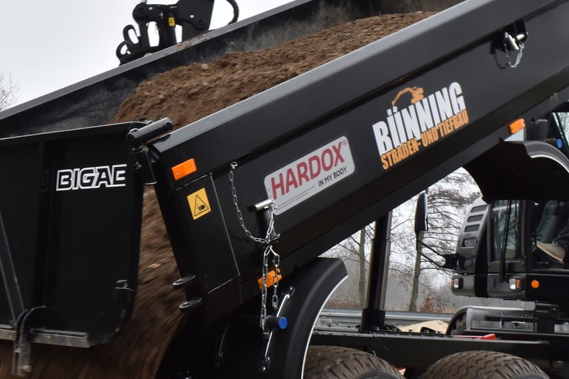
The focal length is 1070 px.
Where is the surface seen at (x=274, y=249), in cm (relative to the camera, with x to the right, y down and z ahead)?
(-4, 23, 409)

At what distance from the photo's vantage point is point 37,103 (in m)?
5.73

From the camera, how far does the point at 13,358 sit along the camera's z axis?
13.6ft

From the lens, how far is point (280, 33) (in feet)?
22.5

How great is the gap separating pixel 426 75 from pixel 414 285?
20.2 m

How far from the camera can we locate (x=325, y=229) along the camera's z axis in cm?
439

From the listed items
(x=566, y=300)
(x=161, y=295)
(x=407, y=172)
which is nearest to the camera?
(x=161, y=295)

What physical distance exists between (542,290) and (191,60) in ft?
10.2

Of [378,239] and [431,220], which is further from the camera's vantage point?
[431,220]

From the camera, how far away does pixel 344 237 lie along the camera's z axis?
4.55m

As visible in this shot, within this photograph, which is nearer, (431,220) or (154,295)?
(154,295)

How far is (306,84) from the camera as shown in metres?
4.25

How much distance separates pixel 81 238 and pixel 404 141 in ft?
5.00

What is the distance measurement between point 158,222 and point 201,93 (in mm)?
1297

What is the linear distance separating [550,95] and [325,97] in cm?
191

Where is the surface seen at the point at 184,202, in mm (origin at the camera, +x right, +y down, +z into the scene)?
(-354, 45, 3765)

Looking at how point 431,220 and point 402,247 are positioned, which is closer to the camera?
point 431,220

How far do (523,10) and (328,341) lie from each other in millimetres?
1947

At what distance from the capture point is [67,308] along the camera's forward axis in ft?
13.2

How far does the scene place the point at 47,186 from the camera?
4117mm

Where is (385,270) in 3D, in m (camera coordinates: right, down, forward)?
(0.57, 0.46, 6.18)

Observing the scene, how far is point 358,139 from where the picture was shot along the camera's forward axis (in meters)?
4.50

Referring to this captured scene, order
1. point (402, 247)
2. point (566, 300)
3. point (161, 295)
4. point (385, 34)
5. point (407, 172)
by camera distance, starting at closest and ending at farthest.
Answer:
point (161, 295), point (407, 172), point (385, 34), point (566, 300), point (402, 247)
